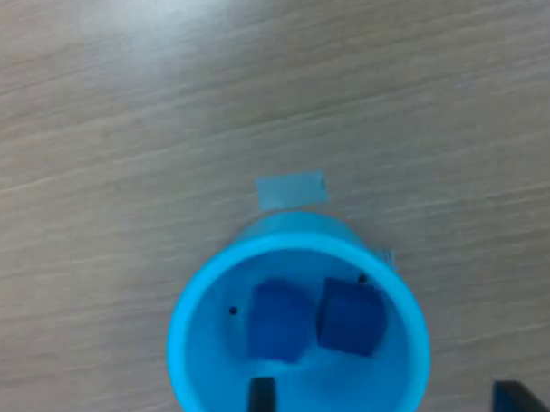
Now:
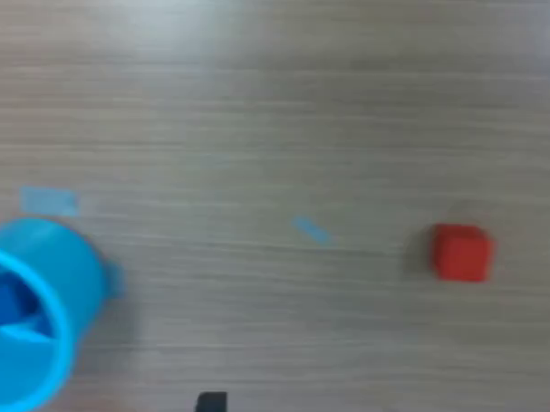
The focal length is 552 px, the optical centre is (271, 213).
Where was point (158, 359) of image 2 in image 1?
[453, 362]
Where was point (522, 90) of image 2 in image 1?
out of view
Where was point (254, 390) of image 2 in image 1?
out of view
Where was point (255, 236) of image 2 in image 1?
out of view
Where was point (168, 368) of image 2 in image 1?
[468, 371]
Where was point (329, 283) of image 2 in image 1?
out of view
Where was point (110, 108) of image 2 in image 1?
[357, 52]
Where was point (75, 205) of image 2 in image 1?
[326, 186]
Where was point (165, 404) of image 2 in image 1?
out of view
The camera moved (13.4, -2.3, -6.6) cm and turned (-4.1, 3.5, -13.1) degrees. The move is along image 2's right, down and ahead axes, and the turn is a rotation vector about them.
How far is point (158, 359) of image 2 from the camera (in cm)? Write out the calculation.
Match in image 1: (453, 362)
Lens distortion: small
Corrected for the turn = (453, 362) rotated by (4.1, -3.5, 13.1) degrees = (381, 351)
Disparity in x = 381 - 158 = 223 px
Pixels from centre = 381 - 271 = 110 px
Depth = (focal length * move right - pixels from centre * move ahead) / disparity = (552 * 13.4 - 110 * (-6.6)) / 223 = (7396.8 - (-726)) / 223 = 8122.8 / 223 = 36.4 cm
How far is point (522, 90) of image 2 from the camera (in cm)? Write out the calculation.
Match in image 1: out of view, so can't triangulate
Depth by eye ≈ 30.5 cm
